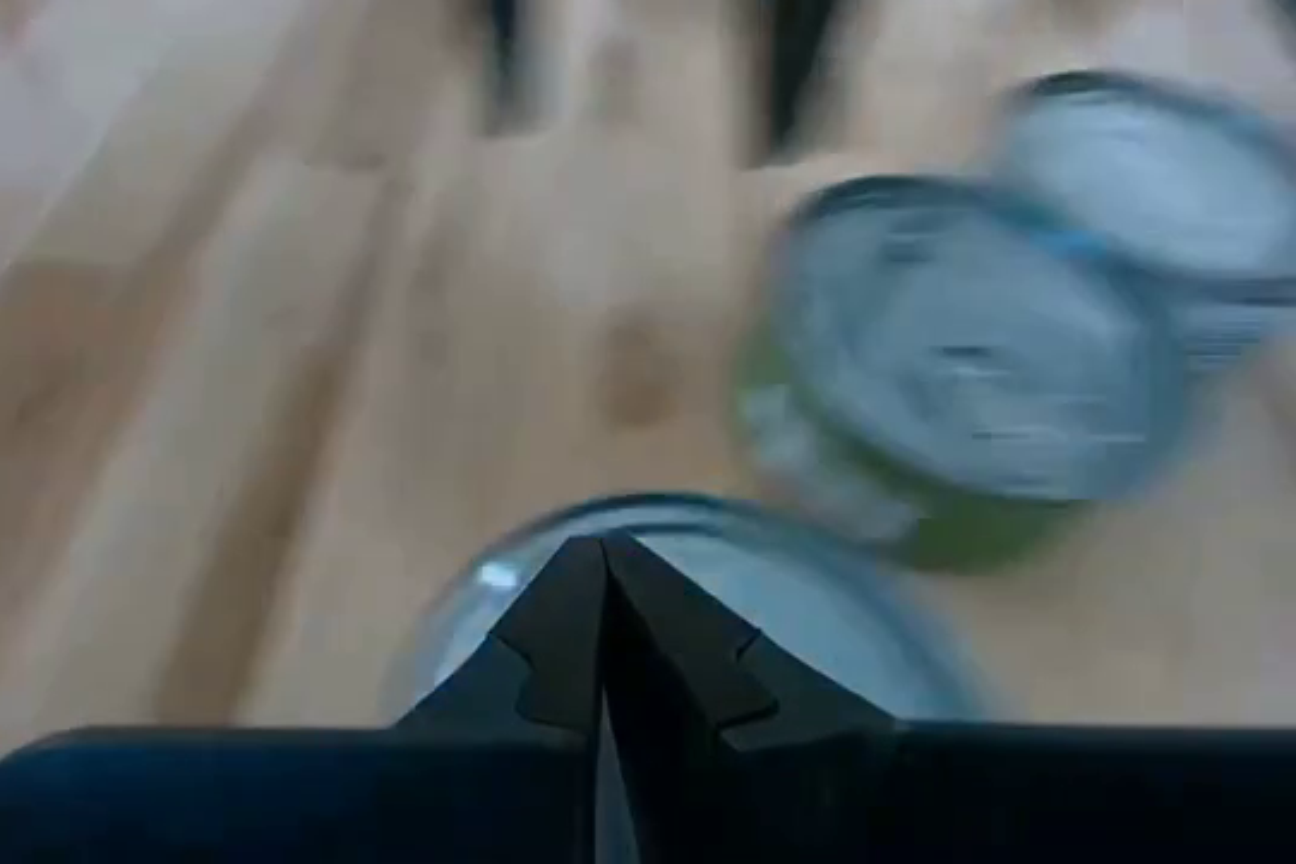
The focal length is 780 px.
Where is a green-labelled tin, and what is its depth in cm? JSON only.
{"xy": [966, 370], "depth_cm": 15.2}
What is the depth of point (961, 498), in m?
0.137
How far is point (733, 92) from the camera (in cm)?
25.3
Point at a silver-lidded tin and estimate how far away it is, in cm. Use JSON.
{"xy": [1158, 164], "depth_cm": 19.5}
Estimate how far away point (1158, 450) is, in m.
0.143
